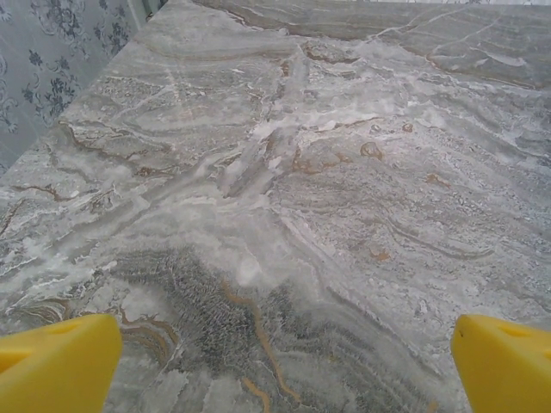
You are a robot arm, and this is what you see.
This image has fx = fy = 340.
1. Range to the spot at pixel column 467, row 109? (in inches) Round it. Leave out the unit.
9
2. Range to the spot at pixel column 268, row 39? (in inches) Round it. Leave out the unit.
12
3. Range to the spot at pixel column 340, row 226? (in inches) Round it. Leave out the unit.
7
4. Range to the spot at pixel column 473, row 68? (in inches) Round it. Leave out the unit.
10
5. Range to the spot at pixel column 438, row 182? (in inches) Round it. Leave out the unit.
8
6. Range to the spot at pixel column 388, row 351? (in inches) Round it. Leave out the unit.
6
